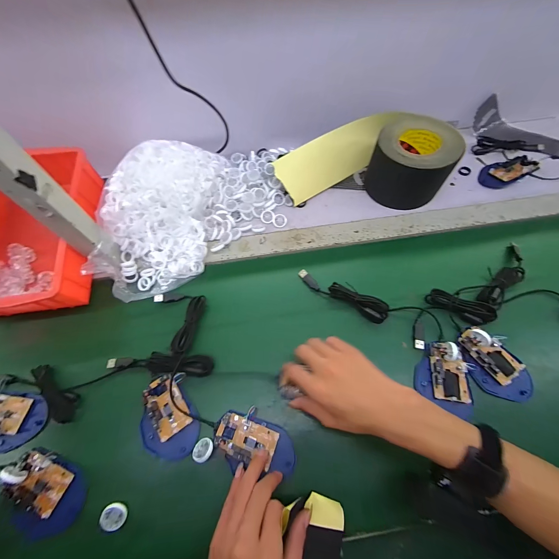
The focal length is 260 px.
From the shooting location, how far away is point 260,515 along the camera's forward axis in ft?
0.855

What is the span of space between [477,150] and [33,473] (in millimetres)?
1010

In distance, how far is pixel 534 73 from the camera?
759mm

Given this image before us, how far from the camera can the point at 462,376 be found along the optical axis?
363 millimetres

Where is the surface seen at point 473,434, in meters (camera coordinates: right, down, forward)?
(0.192, 0.153, 0.256)

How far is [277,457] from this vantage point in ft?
1.096

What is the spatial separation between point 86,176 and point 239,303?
0.374 metres

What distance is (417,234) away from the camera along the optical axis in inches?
20.03

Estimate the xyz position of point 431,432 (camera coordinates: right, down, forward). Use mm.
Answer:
(146, 147, 249)

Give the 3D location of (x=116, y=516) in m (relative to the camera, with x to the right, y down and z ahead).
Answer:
(-0.195, 0.283, 0.310)

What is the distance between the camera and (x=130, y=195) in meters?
0.484

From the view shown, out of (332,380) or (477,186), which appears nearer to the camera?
(332,380)

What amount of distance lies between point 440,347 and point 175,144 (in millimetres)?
586

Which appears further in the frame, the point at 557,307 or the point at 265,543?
the point at 557,307

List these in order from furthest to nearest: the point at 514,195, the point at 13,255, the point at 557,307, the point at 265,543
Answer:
the point at 514,195 > the point at 13,255 > the point at 557,307 > the point at 265,543

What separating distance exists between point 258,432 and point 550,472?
301 mm

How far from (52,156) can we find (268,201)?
1.221 feet

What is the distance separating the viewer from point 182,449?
1.139ft

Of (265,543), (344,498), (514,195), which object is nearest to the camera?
(265,543)

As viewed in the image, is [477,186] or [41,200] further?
[477,186]

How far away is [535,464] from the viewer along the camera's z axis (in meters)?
0.247

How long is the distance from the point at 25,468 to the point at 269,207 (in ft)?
1.772

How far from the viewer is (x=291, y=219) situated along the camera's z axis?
531 millimetres
